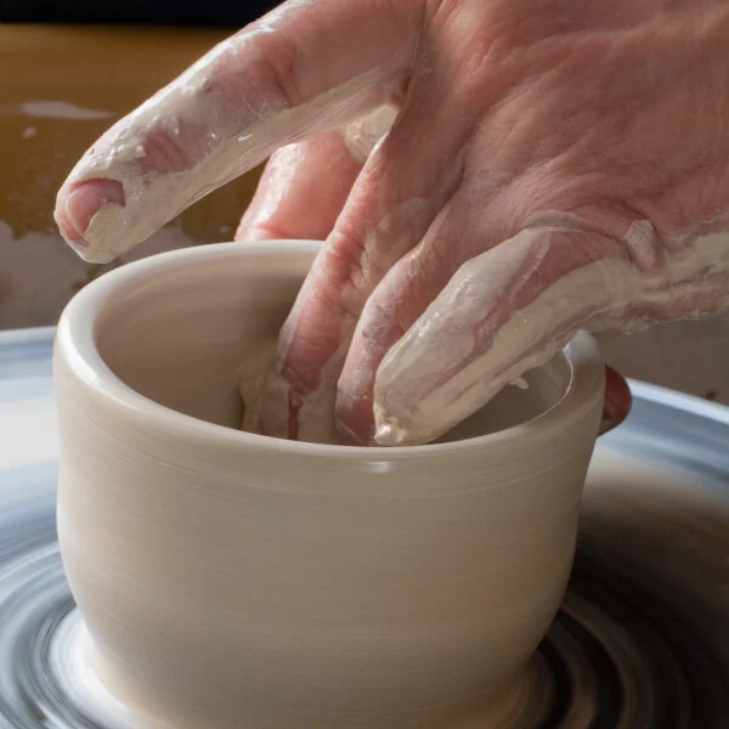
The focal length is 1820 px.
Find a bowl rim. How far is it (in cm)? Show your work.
Location: (199, 429)
Opposite edges: (58, 327), (588, 410)
Size in pixels = √((588 - 58)² + (410 - 327)²) = 536 px
Real size ≈ 10.5 cm
Depth = focal length × real size / size in pixels = 1820 × 10.5 / 536 = 35.7 cm
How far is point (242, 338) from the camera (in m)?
0.419
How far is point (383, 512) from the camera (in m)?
0.327
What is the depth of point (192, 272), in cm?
40.3
